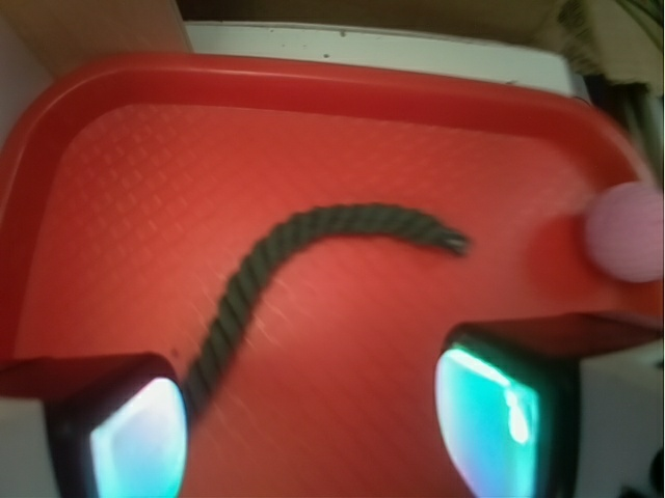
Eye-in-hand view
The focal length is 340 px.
Tell me how far into the scene point (364, 392) sits, measured from the camera. A rough figure will do. Say it as you would aloud. -> fourteen centimetres
distance camera point (422, 446)
A rough figure will do. Say it as you would aloud. -> fourteen centimetres
Quick one: depth of point (425, 40)? A rough figure will do. Say it as you would aloud. -> nineteen centimetres
